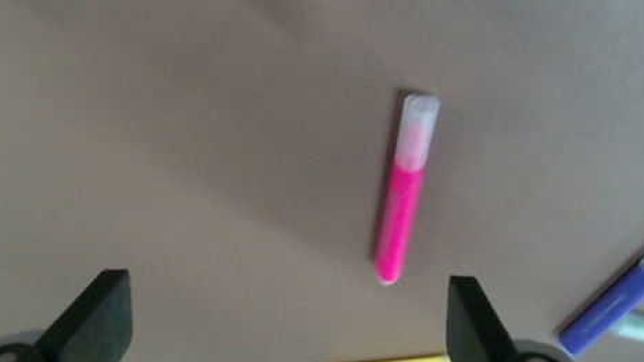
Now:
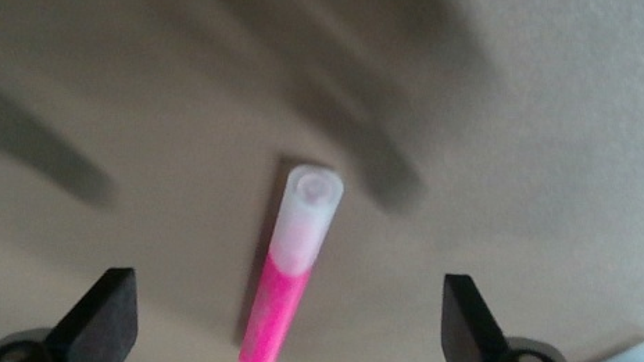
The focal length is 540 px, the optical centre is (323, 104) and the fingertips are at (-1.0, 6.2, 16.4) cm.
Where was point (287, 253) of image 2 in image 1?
[408, 154]
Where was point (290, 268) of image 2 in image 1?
[410, 165]
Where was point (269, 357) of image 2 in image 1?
[398, 252]
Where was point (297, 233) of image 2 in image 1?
[414, 136]
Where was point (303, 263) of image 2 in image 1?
[419, 159]
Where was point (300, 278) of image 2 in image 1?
[417, 172]
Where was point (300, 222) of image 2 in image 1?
[415, 127]
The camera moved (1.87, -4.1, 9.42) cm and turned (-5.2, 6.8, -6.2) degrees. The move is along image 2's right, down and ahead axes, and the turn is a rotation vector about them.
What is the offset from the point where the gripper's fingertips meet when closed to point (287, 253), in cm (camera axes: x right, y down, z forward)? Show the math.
In image 1: (408, 154)
Lens distortion: small
With the camera's turn undone = (408, 154) rotated by (5.2, -6.8, 6.2) degrees = (340, 110)
Disparity in y = 110 - 253 = -143 px
Pixels from centre = 110 - 104 = 6 px
Depth = (focal length · move down - pixels from centre · move ahead) / disparity = (540 · (-4.1) - 6 · 9.42) / (-143) = (-2214 - 56.52) / (-143) = -2270.52 / (-143) = 15.9 cm
Right of the camera = (x - centre x) · depth / focal length = (287 - 323) · 15.9 / 540 = -1.1 cm
Down from the camera = (y - centre y) · depth / focal length = (253 - 104) · 15.9 / 540 = 4.4 cm
From the fingertips = (right, down, depth) - fingertips = (-1.1, 4.4, 15.9) - (-1.0, 6.2, 16.4) = (-0.1, -1.8, -0.5) cm
Would closing now pinch that exact spot? no
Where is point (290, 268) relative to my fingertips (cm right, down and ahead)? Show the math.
In image 1: (410, 165)
Lens distortion: small
With the camera's turn undone = (410, 165) rotated by (5.2, -6.8, 6.2) degrees = (341, 121)
Disparity in y = 121 - 268 = -147 px
Pixels from centre = 121 - 104 = 17 px
Depth = (focal length · move down - pixels from centre · move ahead) / disparity = (540 · (-4.1) - 17 · 9.42) / (-147) = (-2214 - 160.14) / (-147) = -2374.14 / (-147) = 16.2 cm
Right of the camera = (x - centre x) · depth / focal length = (290 - 323) · 16.2 / 540 = -1.0 cm
Down from the camera = (y - centre y) · depth / focal length = (268 - 104) · 16.2 / 540 = 4.9 cm
From the fingertips = (right, down, depth) - fingertips = (-1.0, 4.9, 16.2) - (-1.0, 6.2, 16.4) = (0.0, -1.3, -0.2) cm
Would closing now pinch that exact spot? maybe
